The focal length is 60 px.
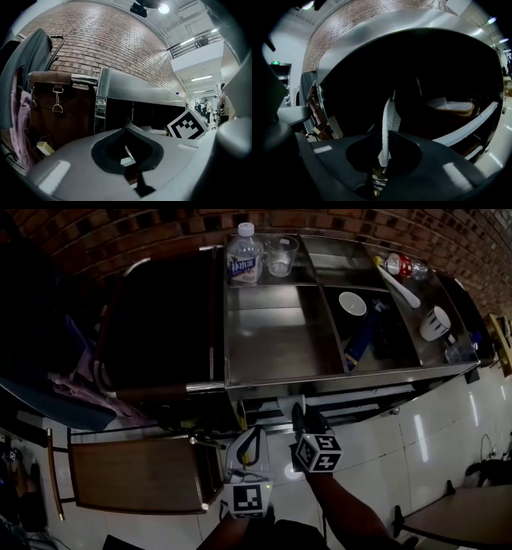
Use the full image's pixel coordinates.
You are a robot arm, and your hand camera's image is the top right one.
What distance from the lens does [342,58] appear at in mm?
76

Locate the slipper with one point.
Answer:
[387,118]

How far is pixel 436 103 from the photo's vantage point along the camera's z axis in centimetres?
24.2

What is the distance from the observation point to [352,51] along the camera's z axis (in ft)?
0.234

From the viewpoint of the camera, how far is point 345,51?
0.071 m
